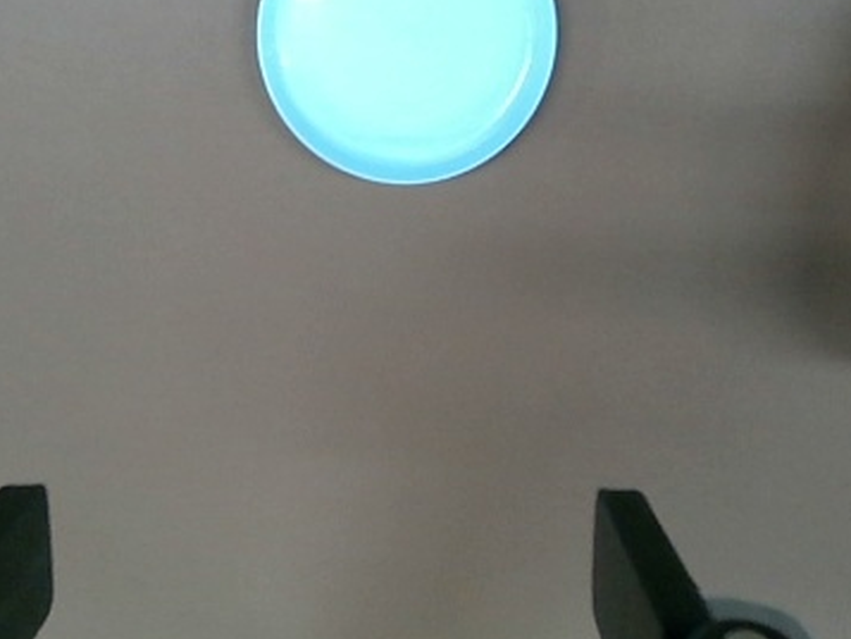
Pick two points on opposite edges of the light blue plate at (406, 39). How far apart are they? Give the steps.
Physical span ≈ 18.6 cm
Edges: (258, 32), (556, 32)
Span in pixels = 556 − 258 = 298 px
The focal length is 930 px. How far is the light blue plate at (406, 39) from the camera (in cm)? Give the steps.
Distance from the camera = focal length × physical span / span in pixels = 930 × 18.6 / 298 = 58.0 cm
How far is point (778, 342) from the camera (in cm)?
62.1
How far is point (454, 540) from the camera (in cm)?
65.9
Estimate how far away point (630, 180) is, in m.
0.604
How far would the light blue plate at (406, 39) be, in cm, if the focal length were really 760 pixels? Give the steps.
Distance from the camera = focal length × physical span / span in pixels = 760 × 18.6 / 298 = 47.4 cm
